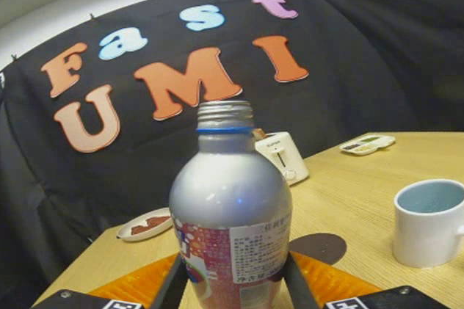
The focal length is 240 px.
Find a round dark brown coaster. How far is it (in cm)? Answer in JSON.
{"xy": [321, 246], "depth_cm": 24.2}
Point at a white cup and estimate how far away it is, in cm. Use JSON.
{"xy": [432, 202], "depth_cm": 16.1}
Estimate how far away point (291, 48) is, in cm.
70.5
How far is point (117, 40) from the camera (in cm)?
66.1
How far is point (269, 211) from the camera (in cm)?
10.1
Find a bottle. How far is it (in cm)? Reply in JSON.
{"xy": [230, 193], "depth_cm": 9.8}
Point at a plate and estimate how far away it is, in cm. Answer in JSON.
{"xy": [161, 227], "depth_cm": 50.9}
